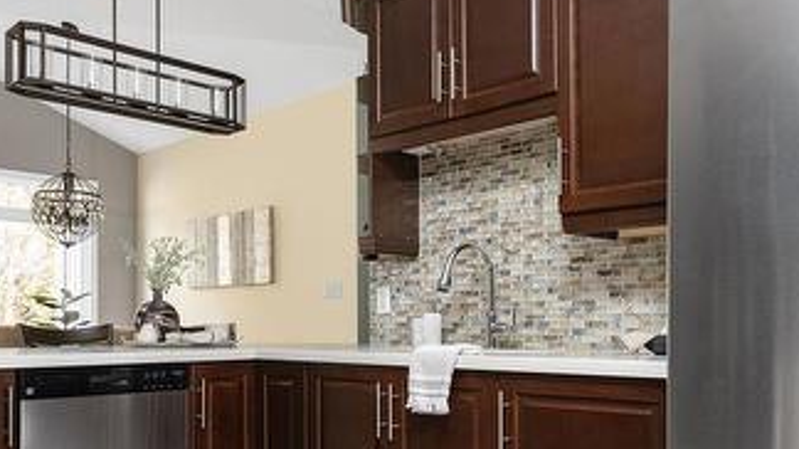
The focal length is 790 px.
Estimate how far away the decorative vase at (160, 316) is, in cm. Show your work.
Endpoints: (160, 291), (160, 336)
True span ≈ 19.4 cm
Apparent span = 336 − 291 = 45 px
Depth = focal length × true span ÷ apparent span = 790 × 19.4 ÷ 45 = 340.6 cm
